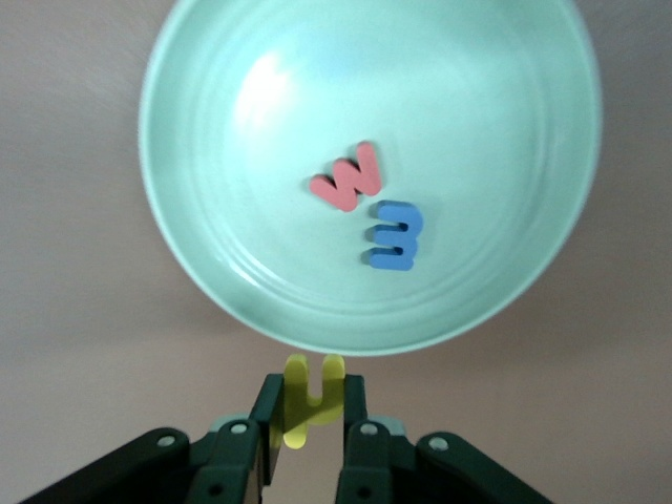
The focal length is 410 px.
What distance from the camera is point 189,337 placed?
25.4 centimetres

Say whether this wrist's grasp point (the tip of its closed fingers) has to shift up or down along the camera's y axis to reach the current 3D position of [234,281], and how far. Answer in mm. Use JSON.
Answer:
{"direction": "up", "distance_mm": 49}

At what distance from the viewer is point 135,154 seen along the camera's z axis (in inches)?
7.94

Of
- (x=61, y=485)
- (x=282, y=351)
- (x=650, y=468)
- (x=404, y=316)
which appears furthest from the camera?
(x=650, y=468)

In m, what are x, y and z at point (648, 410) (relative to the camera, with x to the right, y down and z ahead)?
(0.225, 0.112, 0.294)

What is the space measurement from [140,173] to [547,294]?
24.0cm

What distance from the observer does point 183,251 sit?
197 mm

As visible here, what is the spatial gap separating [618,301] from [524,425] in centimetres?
11.5

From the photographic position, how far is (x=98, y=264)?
0.229m

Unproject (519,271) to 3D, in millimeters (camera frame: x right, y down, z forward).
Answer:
(93, 8, 209)

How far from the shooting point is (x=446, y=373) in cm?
27.3

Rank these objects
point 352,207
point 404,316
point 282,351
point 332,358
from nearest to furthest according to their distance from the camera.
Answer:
point 332,358 → point 352,207 → point 404,316 → point 282,351

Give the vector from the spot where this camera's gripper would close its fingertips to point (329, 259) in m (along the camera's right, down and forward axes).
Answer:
(0.005, -0.060, 0.060)

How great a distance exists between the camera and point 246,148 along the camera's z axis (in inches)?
7.70

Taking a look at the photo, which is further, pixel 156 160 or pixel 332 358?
pixel 156 160

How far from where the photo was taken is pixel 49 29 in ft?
0.578

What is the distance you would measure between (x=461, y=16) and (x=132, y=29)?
14.2 cm

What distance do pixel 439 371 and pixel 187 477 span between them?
0.652ft

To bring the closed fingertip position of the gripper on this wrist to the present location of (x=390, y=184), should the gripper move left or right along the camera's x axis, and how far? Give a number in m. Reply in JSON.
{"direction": "right", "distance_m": 0.036}

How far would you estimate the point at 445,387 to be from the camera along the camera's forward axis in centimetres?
28.0

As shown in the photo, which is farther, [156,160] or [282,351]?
[282,351]

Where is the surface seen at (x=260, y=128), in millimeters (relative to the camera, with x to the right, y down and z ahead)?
(-37, -60, 192)

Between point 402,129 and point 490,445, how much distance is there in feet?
0.821

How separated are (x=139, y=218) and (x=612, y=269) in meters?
0.271

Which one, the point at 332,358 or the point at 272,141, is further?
the point at 272,141

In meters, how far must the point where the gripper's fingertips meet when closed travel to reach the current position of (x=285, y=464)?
0.183

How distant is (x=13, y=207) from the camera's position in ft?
0.697
